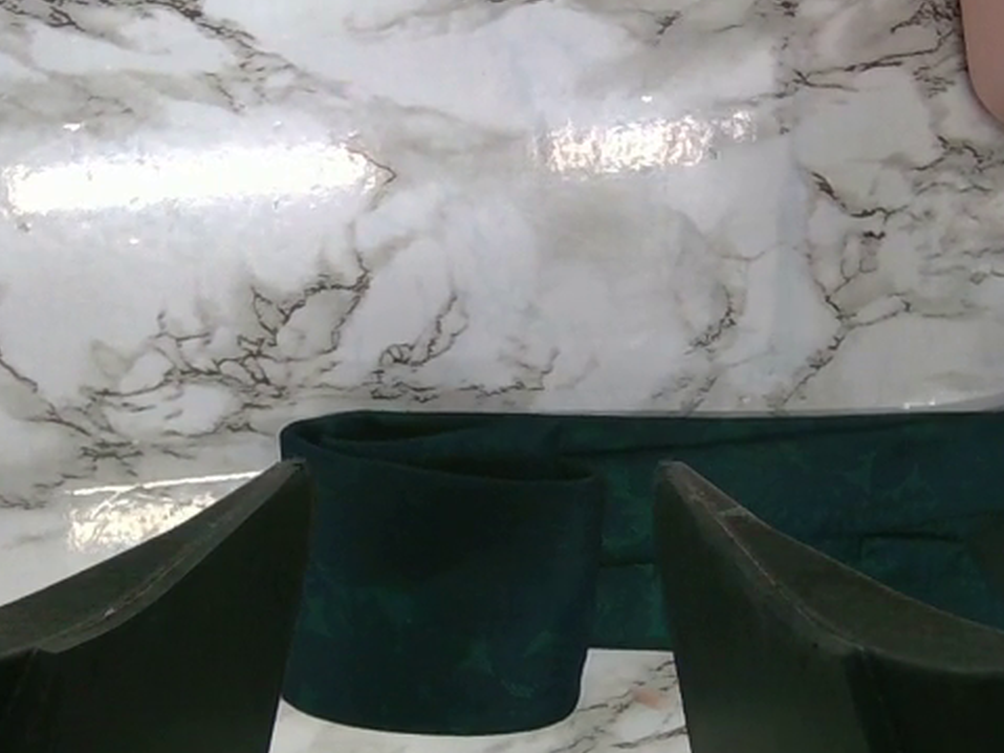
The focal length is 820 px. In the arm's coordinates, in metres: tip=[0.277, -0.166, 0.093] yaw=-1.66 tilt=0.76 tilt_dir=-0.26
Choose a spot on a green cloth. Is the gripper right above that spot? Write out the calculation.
Green cloth: at (481, 542)
Going straight down, the gripper lands at: (444, 412)
Offset right in the picture ≈ 0.005 m
Offset up in the picture ≈ -0.022 m
Picture right, in the arm's axes = (cos(yaw), sin(yaw)) = (cos(-1.66), sin(-1.66)) = (-0.089, -0.996)
Picture up, in the arm's axes = (-sin(yaw), cos(yaw)) = (0.996, -0.089)
Move = offset right · picture right + offset up · picture up = 0.005 · (-0.089, -0.996) + (-0.022) · (0.996, -0.089) = (-0.022, -0.003) m
Goal = tip + move = (0.277, -0.166) + (-0.022, -0.003) = (0.255, -0.169) m
Length of the move = √((-0.022)² + (-0.003)²) = 0.022 m
Lined up (within 0.02 m)? 0.022 ≥ 0.02, so no
